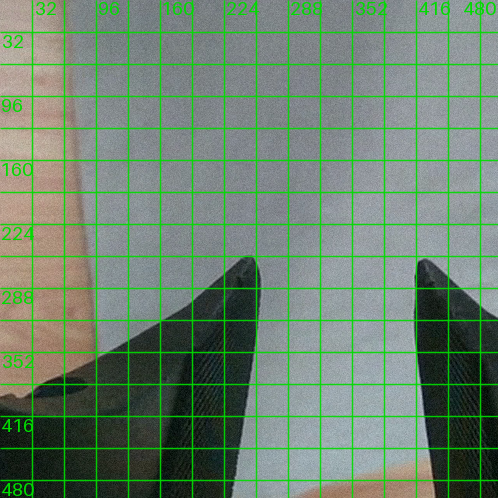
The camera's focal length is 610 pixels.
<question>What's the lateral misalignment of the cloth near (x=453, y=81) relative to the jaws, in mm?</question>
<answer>46 right</answer>
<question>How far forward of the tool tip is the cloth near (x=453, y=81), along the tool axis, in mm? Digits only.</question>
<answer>108</answer>
